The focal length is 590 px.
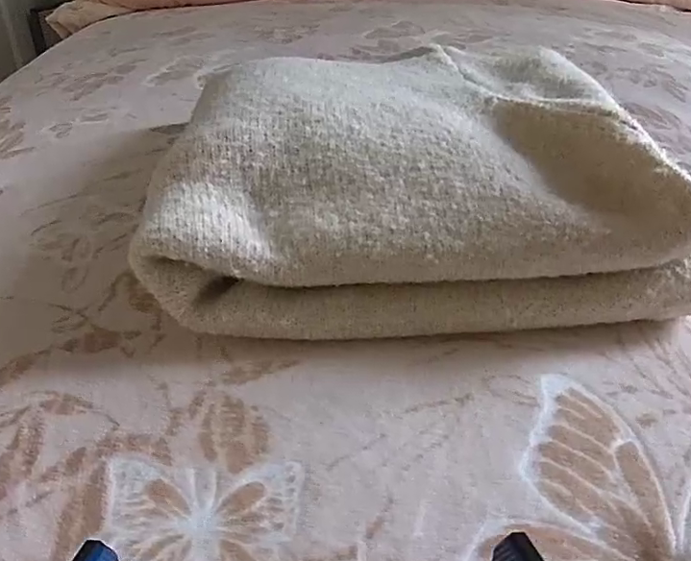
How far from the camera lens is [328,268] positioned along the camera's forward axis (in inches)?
8.81

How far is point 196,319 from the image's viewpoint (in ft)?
0.750

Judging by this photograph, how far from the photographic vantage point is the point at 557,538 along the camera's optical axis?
167 millimetres

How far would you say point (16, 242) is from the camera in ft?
1.066

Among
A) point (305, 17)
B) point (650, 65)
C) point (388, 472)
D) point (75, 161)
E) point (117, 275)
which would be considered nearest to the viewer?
point (388, 472)

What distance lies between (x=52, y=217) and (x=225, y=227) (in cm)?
18.7

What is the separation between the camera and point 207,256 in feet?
0.711

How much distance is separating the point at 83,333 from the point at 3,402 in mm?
50

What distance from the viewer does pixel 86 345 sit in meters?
0.245

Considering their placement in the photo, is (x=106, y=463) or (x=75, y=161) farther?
(x=75, y=161)

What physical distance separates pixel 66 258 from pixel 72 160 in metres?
0.153

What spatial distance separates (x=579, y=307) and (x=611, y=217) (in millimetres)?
40

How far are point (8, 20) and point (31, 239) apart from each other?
5.472 ft

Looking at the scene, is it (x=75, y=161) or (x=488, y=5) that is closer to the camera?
(x=75, y=161)

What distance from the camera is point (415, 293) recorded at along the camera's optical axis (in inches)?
9.18

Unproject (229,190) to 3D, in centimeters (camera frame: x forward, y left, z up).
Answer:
(23.5, 4.6, 3.7)

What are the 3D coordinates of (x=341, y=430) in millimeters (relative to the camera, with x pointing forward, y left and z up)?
(204, 1, -53)

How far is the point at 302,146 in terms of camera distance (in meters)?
0.247

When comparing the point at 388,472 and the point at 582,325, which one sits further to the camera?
the point at 582,325

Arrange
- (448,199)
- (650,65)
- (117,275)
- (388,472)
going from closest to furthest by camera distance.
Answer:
1. (388,472)
2. (448,199)
3. (117,275)
4. (650,65)

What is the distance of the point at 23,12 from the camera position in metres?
1.595

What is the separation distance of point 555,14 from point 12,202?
810 millimetres

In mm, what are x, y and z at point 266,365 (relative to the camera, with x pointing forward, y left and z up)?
(230, 31, -33)
